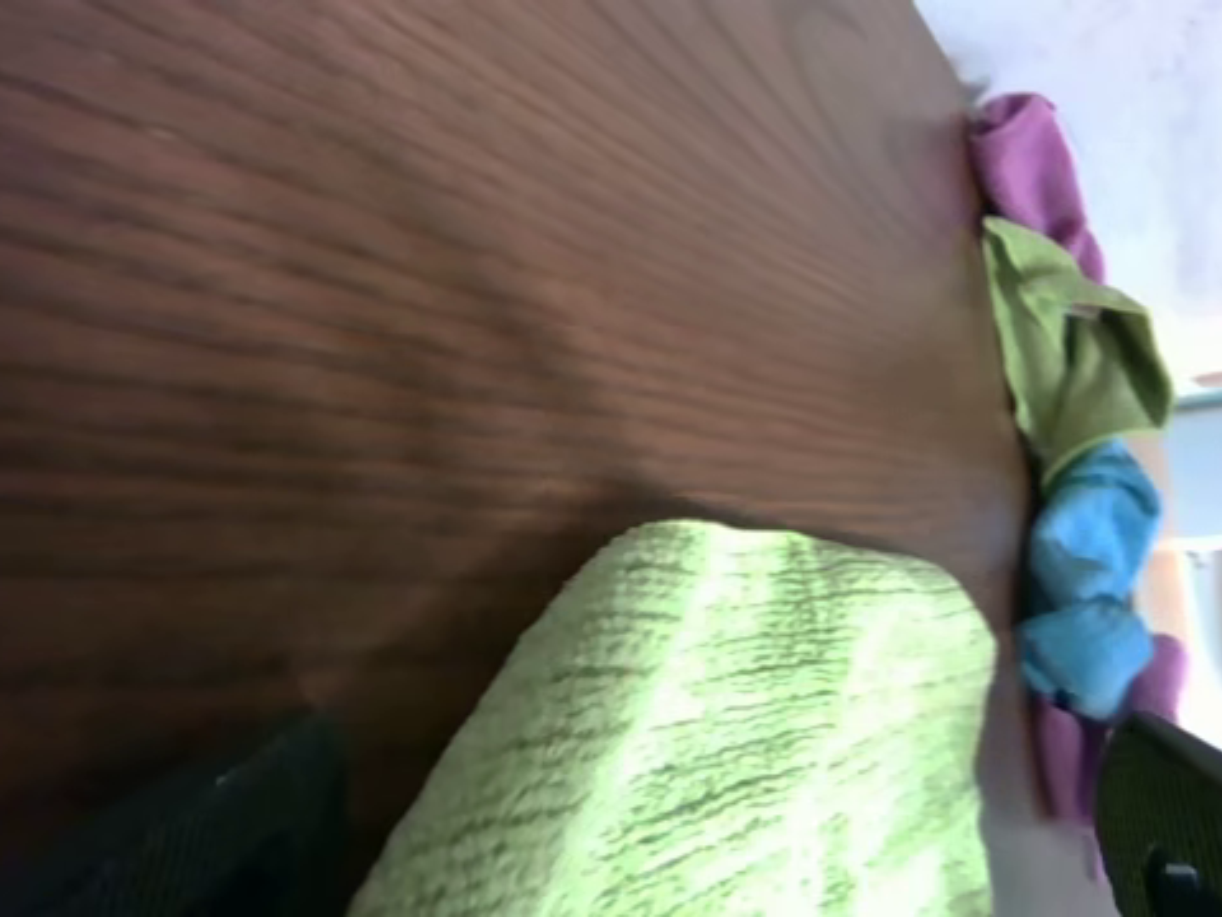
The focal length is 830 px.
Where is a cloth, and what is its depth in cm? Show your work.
Pixel: (1019, 143)
Edge pixels: (988, 208), (1075, 181)
Size in pixels = √((1075 - 988)² + (208 - 181)²) = 91 px
True size ≈ 5.8 cm
Distance = focal length · true size / size in pixels = 830 · 5.8 / 91 = 52.9 cm
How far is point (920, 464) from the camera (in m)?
0.34
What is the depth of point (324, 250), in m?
0.11
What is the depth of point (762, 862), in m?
0.17
